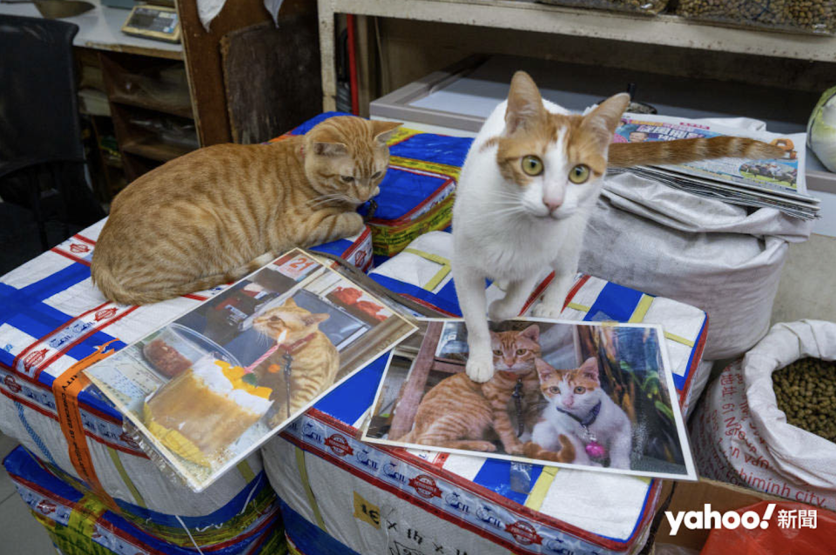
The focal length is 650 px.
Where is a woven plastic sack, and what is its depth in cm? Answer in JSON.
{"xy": [692, 255], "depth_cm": 84.7}
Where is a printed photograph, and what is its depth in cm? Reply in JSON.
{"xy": [538, 397], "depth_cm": 61.7}
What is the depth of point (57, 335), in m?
0.691
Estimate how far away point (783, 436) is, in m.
0.774
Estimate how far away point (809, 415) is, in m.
0.885
